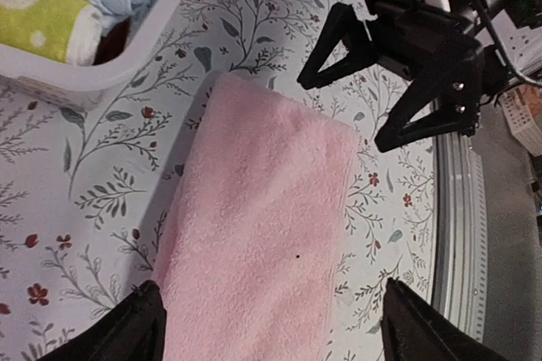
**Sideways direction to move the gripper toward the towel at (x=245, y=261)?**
left

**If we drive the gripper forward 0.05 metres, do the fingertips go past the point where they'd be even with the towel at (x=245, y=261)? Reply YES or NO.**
NO

